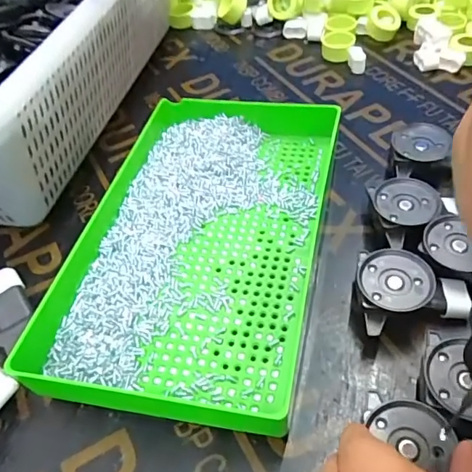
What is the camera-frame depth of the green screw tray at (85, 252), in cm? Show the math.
Edge pixels: (199, 99), (144, 414)
Physical span parallel to the image plane ≈ 21.7 cm
Span in pixels = sqrt((199 - 144)^2 + (414 - 99)^2) = 320 px
Focal length ≈ 480 px
Distance from the camera = focal length * physical span / span in pixels = 480 * 21.7 / 320 = 32.5 cm
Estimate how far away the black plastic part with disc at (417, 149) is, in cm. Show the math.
Edge pixels: (390, 148), (451, 148)
Physical span parallel to the image plane ≈ 4.6 cm
Span in pixels = 451 - 390 = 61 px
Distance from the camera = focal length * physical span / span in pixels = 480 * 4.6 / 61 = 36.2 cm
